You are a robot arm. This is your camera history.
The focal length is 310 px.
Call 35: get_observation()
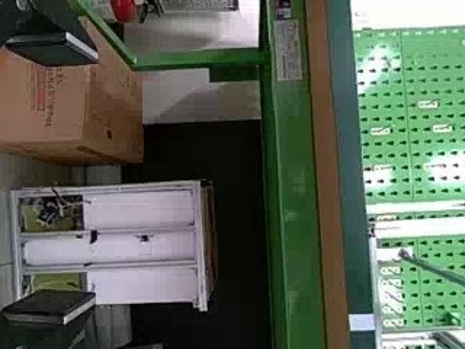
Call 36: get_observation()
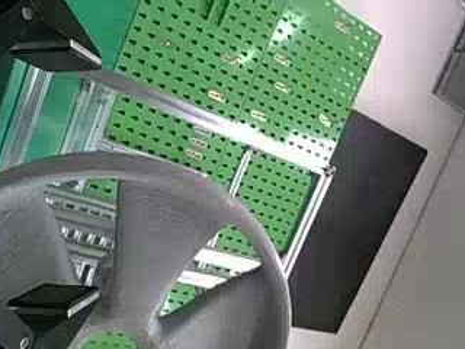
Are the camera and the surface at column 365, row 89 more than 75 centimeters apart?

Yes.

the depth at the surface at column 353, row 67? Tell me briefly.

141 centimeters, roughly.

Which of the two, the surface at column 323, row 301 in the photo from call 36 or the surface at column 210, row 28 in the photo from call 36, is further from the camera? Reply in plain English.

Looks like the surface at column 323, row 301 in the photo from call 36.

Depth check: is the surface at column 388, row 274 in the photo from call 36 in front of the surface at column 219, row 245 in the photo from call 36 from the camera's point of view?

No.

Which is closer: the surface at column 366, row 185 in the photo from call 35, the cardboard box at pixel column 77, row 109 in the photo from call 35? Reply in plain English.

The cardboard box at pixel column 77, row 109 in the photo from call 35.

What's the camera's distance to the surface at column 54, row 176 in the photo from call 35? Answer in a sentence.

That's 111 centimeters.

